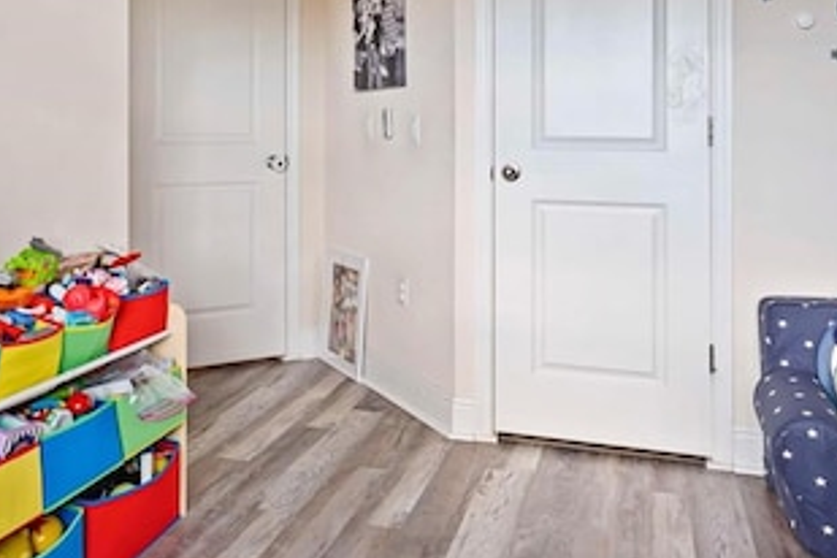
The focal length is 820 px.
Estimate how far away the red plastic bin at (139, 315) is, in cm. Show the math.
Endpoints: (165, 280), (111, 350)
Actual size: about 22.7 cm
Apparent size = sqrt((165 - 111)^2 + (350 - 280)^2) = 88 px
Depth = focal length * actual size / apparent size = 820 * 22.7 / 88 = 211.5 cm
